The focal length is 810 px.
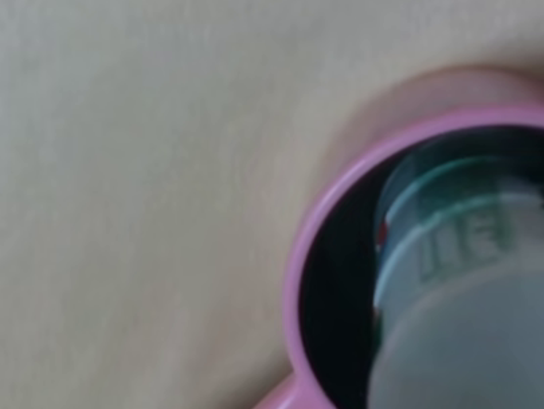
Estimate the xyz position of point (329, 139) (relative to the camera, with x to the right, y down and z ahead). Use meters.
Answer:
(0.014, -0.016, 0.199)

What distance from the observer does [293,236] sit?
21.0cm

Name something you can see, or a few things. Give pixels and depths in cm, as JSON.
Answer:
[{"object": "drink bottle", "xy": [516, 324], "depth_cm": 10.9}]

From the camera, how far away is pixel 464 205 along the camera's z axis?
14.0 cm

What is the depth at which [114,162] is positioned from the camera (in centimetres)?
20.9

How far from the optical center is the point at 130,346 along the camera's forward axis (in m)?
0.229

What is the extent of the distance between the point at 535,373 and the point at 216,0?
120 millimetres

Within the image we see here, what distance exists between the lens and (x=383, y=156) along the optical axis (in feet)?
0.493

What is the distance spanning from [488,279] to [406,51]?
85 millimetres

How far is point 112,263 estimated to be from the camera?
0.722 feet

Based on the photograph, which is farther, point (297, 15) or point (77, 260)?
point (77, 260)

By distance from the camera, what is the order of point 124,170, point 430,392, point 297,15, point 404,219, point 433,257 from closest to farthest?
point 430,392 → point 433,257 → point 404,219 → point 297,15 → point 124,170

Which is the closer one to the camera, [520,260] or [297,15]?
[520,260]

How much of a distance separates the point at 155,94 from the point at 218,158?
0.022m

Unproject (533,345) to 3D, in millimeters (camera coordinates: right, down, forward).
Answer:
(34, 18, 106)

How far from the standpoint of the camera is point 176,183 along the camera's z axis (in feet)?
0.686

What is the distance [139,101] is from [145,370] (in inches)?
3.04

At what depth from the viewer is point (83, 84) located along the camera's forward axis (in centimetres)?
20.3
